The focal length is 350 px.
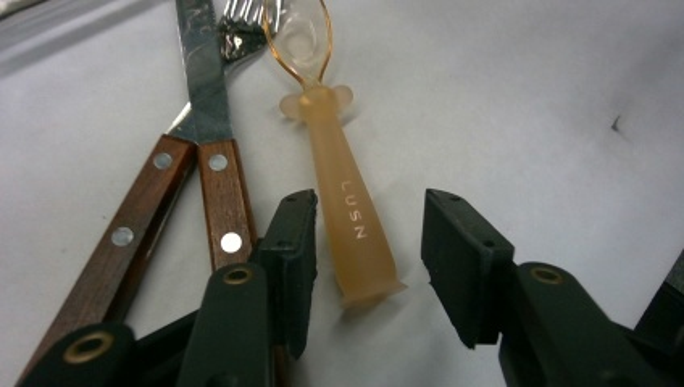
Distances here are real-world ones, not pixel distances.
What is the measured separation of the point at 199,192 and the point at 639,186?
0.171 metres

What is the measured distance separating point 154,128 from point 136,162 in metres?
0.015

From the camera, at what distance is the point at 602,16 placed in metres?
0.179

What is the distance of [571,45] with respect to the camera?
0.552 feet

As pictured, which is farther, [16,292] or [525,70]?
[525,70]

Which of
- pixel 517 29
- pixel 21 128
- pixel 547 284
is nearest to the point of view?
pixel 547 284

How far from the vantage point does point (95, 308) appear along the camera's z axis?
9.5 cm

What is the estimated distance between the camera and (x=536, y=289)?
0.204ft

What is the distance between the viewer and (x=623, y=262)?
0.414 feet

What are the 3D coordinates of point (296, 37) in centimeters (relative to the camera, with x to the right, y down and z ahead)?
(-2.0, -6.8, 15.3)

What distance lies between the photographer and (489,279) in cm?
7.0

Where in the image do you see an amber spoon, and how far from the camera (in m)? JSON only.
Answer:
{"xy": [347, 210], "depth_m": 0.105}

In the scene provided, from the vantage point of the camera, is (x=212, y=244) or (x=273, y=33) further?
(x=273, y=33)

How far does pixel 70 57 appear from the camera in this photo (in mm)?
139

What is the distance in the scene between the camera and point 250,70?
5.67 inches

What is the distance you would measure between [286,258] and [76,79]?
127 mm

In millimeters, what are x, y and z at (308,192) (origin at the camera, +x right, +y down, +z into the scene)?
(-11, 0, 114)

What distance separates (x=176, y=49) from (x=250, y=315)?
0.430 feet
